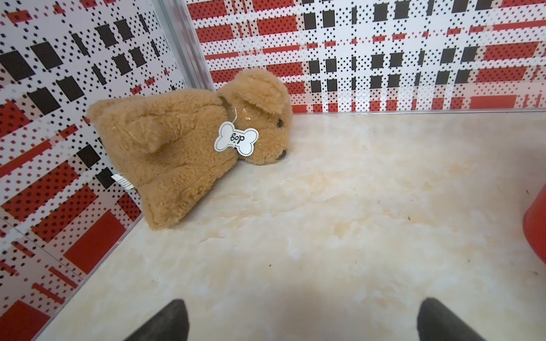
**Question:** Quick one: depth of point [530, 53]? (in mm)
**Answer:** It's about 321 millimeters away.

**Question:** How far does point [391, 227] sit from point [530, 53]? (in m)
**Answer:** approx 0.36 meters

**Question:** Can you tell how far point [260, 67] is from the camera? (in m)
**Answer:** I'd estimate 0.46 meters.

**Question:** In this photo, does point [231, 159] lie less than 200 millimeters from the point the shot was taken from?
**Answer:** No.

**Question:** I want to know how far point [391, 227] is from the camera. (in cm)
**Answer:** That's 23 centimeters.

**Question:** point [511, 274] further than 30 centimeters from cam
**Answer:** No.

